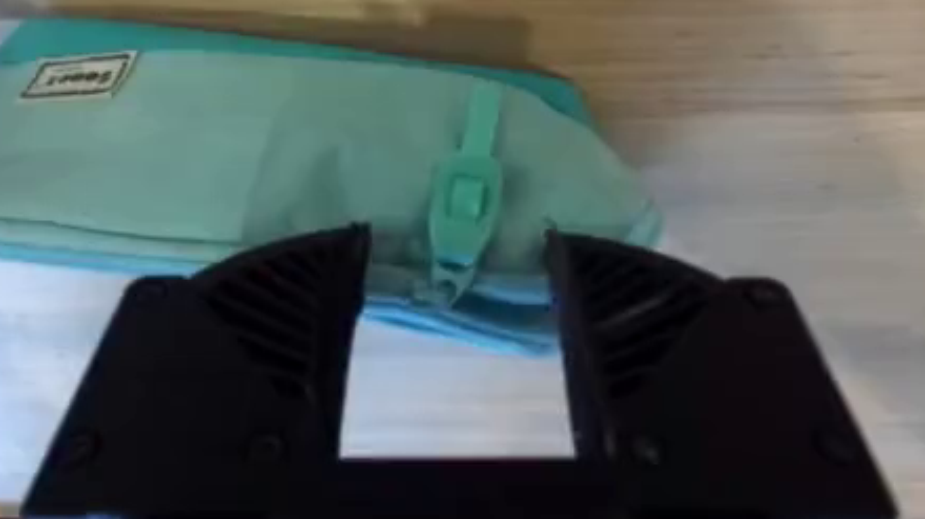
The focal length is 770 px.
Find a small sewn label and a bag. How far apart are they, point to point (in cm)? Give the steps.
Small sewn label: pixel (72, 74), depth ≈ 23.9 cm
Bag: pixel (160, 146), depth ≈ 22.3 cm
Gap in the image plane ≈ 4.1 cm
Depth gap = 23.9 - 22.3 = 1.6 cm
Distance = √(gap in the image plane² + depth gap²) = √(4.1² + 1.6²) = 4.4 cm
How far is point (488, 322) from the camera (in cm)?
20.5
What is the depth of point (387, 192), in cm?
21.4
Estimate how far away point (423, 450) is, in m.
0.37
